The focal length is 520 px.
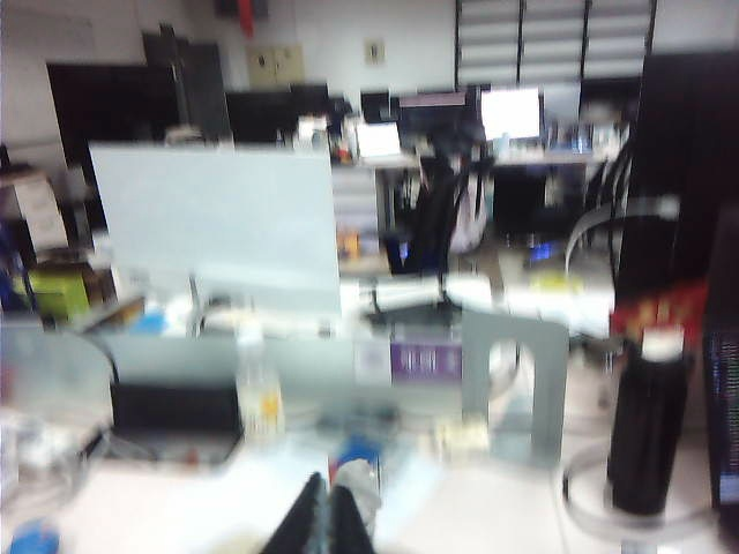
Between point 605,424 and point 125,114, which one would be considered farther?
point 125,114

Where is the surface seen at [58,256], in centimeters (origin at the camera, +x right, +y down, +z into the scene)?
(-72.8, -4.2, 120.9)

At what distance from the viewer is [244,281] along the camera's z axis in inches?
40.01

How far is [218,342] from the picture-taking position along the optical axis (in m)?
0.886

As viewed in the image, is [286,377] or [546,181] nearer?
[286,377]

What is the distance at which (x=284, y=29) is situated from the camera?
500.9cm

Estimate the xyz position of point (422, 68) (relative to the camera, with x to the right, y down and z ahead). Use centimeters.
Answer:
(42.5, -191.7, 488.3)

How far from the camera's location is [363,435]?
0.840 metres

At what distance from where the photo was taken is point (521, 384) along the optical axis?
985mm

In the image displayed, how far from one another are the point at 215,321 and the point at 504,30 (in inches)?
175.75

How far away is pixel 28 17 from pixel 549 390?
16.046ft

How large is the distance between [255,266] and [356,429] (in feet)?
1.217

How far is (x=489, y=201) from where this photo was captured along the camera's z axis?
3.902 m

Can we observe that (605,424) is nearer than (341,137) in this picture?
Yes

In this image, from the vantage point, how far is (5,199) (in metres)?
4.360

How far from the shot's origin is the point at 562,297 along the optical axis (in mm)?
1336

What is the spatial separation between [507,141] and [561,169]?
1.920 feet

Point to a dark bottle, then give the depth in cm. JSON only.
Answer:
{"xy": [647, 439], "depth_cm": 63.7}
